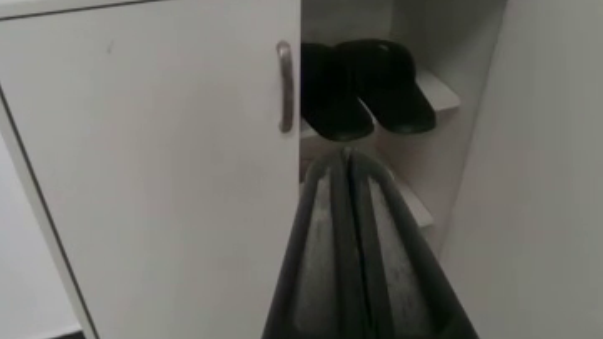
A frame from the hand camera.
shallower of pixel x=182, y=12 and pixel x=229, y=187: pixel x=182, y=12
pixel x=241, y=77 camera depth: 20 inches
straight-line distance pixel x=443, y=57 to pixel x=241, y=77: 14 inches
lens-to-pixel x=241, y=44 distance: 19 inches
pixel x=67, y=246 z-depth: 21 inches
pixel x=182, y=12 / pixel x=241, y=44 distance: 2 inches
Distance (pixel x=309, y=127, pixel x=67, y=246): 12 inches
